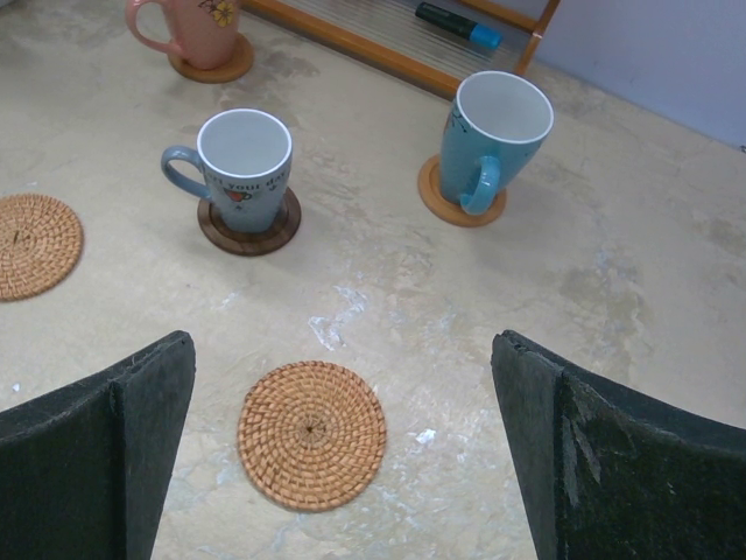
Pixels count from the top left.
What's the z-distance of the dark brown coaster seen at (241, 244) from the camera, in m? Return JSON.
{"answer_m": 0.429}

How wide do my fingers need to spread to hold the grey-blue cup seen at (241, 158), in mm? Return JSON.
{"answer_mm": 76}

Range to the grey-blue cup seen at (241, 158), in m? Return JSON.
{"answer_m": 0.397}

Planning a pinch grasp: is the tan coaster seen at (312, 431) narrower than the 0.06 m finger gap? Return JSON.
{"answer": false}

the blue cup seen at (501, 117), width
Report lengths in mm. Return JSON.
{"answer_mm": 73}

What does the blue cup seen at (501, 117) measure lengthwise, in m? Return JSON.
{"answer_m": 0.118}

